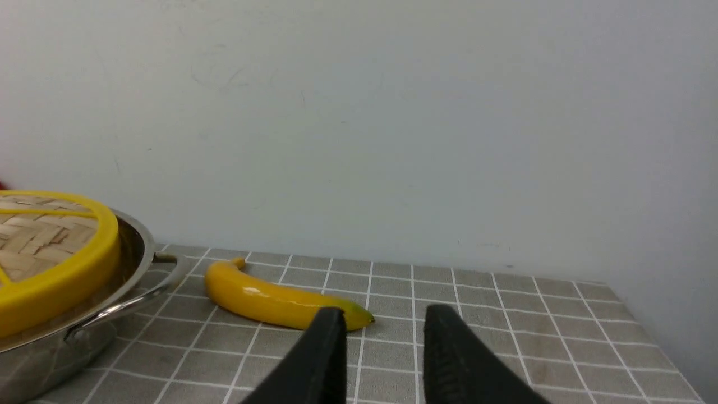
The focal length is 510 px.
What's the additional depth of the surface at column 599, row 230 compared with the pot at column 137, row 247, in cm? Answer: 13.7
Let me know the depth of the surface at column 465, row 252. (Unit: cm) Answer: 60.1
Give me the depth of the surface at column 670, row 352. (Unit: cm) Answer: 63.7
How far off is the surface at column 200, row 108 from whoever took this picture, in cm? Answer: 54.4
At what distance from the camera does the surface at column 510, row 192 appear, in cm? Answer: 56.4
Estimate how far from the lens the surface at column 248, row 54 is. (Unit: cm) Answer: 51.7
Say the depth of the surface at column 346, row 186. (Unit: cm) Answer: 57.2
